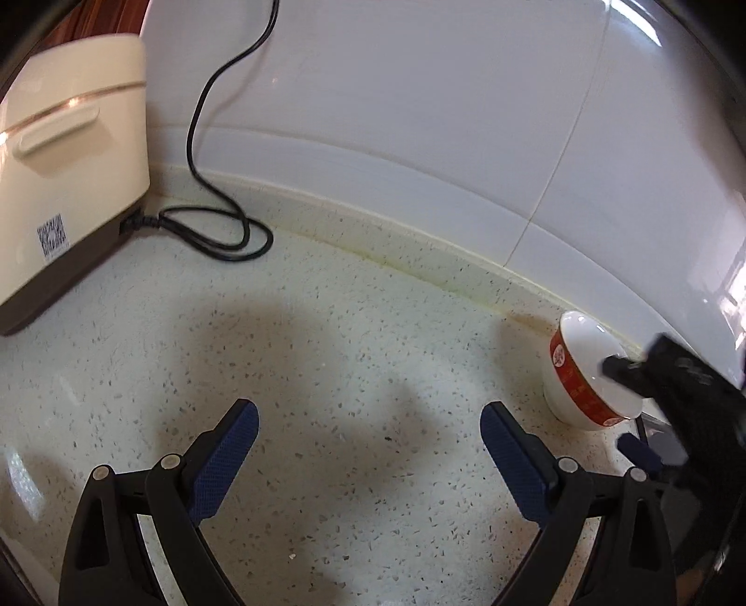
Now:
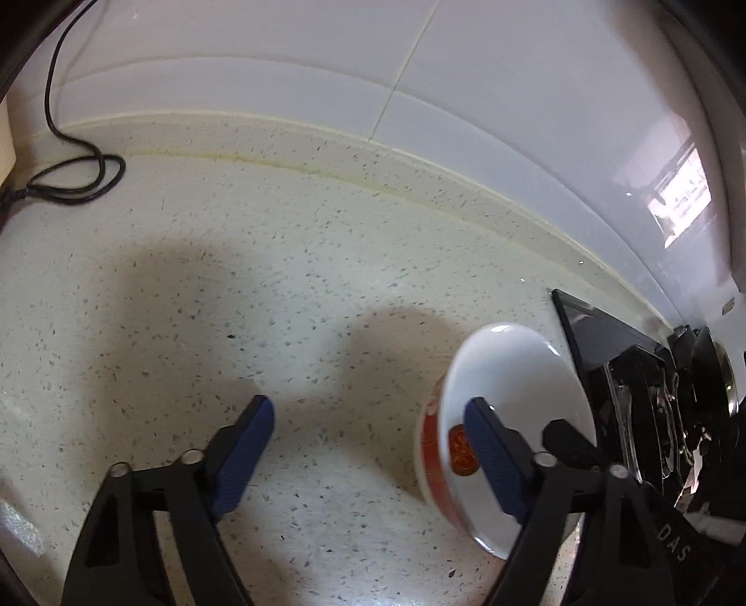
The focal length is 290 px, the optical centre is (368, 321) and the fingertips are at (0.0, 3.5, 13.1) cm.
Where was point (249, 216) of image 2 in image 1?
[387, 316]
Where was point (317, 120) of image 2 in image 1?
[462, 241]
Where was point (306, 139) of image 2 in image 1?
[451, 259]
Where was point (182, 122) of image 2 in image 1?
[335, 213]
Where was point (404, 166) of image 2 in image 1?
[530, 295]
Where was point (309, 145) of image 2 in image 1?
[454, 265]
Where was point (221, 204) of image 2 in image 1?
[364, 301]
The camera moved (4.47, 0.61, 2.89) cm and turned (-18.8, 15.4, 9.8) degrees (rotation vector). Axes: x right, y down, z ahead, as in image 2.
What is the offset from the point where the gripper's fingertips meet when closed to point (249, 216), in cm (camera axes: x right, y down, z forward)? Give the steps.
Same point in image 1: (387, 316)
Lens distortion: too large to triangulate
Estimated depth ~ 18.0 cm
Right of the camera ~ -8.3 cm
Down from the camera ~ -7.3 cm
Offset = (right, down, depth) - fingertips = (-8.3, -7.3, 18.0) - (0.0, 3.5, 13.1) = (-8.3, -10.8, 4.9) cm
Would the fingertips close on that exact spot? no
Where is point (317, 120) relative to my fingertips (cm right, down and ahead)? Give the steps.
Same point in image 1: (462, 241)
Lens distortion: too large to triangulate
Estimated depth ~ 19.9 cm
Right of the camera ~ -4.3 cm
Down from the camera ~ -17.0 cm
Offset = (right, down, depth) - fingertips = (-4.3, -17.0, 19.9) - (0.0, 3.5, 13.1) = (-4.3, -20.5, 6.8) cm
Would the fingertips close on that exact spot? no
